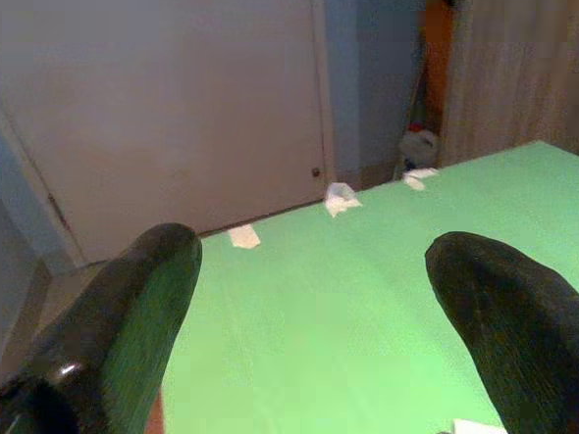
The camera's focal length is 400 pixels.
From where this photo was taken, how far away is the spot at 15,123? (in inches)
38.4 inches
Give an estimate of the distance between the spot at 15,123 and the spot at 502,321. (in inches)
46.4 inches
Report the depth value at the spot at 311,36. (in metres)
1.073 metres
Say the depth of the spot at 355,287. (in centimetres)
42.1 centimetres
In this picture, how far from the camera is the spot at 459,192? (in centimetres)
53.6 centimetres
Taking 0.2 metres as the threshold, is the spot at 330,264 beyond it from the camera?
yes
